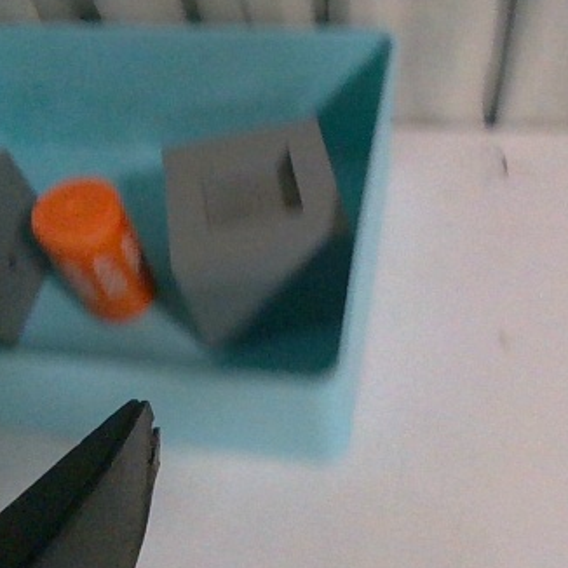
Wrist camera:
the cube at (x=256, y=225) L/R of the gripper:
left
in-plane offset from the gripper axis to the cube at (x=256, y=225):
0.058 metres left; 0.103 metres down
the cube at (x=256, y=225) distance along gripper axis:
0.249 metres
